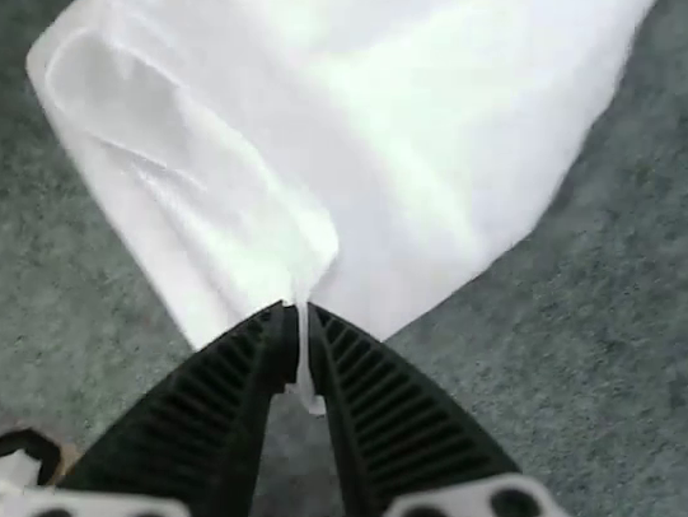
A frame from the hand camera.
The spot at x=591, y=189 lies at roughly 20.3 centimeters from the camera.
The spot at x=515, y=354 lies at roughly 22.0 centimeters from the camera.
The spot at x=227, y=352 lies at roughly 11.4 centimeters from the camera.
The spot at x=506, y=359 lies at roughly 22.1 centimeters from the camera.
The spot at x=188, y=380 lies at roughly 10.4 centimeters from the camera.
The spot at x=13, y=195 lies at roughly 18.3 centimeters from the camera.
